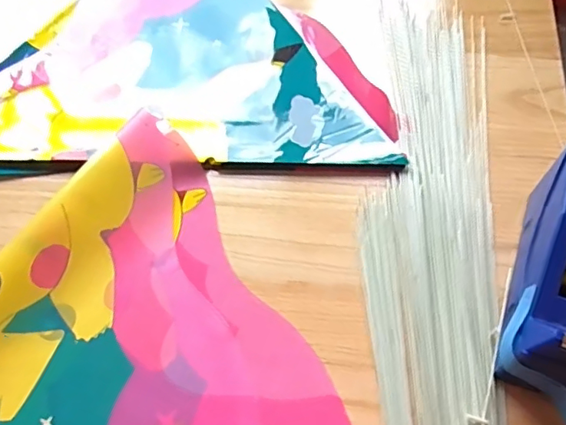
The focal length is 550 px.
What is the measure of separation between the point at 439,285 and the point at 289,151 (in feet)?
0.72

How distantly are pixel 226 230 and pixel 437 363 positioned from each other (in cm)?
23.8

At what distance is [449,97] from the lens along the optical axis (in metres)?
0.64

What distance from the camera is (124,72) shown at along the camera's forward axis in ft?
2.17

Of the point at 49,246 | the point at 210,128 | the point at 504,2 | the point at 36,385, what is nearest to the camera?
the point at 36,385

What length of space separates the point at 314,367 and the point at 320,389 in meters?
0.02

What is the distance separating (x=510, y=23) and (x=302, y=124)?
0.30m

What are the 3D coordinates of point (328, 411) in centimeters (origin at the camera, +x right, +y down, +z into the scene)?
(3.9, 17.1, 45.9)

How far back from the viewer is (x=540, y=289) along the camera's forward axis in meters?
0.44

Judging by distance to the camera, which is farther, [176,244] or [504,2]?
[504,2]

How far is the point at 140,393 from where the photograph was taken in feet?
1.55

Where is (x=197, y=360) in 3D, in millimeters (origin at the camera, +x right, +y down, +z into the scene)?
(-77, 135, 487)

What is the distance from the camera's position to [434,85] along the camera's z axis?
644 millimetres

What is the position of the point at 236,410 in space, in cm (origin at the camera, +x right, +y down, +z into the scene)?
(-4.0, 17.0, 45.9)

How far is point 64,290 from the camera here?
52.3 centimetres

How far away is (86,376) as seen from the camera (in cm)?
48.3

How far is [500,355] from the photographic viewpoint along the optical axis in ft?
1.51

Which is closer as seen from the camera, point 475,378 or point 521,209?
point 475,378

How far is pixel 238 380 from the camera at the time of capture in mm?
474

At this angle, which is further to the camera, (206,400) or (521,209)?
(521,209)

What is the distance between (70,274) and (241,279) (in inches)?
6.59

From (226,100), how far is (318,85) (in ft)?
0.35

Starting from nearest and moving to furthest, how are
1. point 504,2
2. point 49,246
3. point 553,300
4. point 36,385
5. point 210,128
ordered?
point 553,300 → point 36,385 → point 49,246 → point 210,128 → point 504,2
